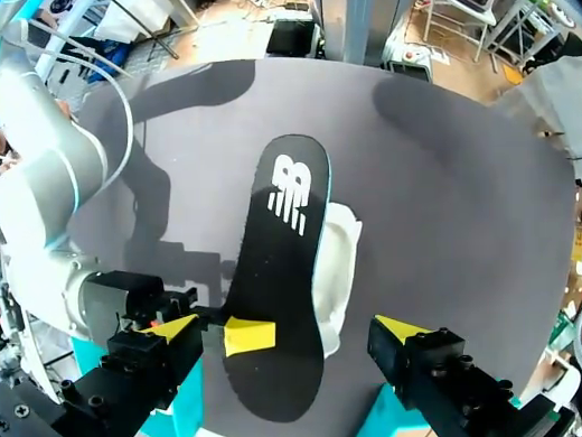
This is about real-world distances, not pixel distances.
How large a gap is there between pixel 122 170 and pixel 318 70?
1.700 ft

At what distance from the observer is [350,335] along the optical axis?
400 millimetres

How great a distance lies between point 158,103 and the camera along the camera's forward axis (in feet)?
1.537

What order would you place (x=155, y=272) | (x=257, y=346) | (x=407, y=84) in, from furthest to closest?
(x=155, y=272), (x=407, y=84), (x=257, y=346)

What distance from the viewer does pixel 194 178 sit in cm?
44.9

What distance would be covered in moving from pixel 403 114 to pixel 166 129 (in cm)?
50.7

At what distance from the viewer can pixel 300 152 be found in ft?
0.590

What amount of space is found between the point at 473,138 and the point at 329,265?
16.06 inches

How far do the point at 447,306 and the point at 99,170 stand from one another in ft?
2.060

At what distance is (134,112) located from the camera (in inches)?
18.92

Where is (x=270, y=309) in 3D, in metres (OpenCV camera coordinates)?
(-0.016, 0.068, 0.168)

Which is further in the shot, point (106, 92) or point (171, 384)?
point (106, 92)

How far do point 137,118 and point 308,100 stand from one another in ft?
1.426

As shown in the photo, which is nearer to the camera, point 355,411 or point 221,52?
point 355,411

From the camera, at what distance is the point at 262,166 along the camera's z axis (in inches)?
7.16

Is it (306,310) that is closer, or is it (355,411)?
(306,310)

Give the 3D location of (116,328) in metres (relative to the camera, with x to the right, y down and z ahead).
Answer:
(-0.141, 0.087, 0.138)

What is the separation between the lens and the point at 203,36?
4.240ft

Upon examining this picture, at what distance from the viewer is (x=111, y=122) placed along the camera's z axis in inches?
19.54

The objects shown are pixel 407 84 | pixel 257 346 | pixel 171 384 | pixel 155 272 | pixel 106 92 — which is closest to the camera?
pixel 171 384

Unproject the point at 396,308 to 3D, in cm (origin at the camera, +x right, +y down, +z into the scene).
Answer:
(19.9, 16.6, 38.9)

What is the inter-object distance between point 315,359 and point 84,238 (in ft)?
2.390

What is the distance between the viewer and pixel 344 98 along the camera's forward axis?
408 millimetres
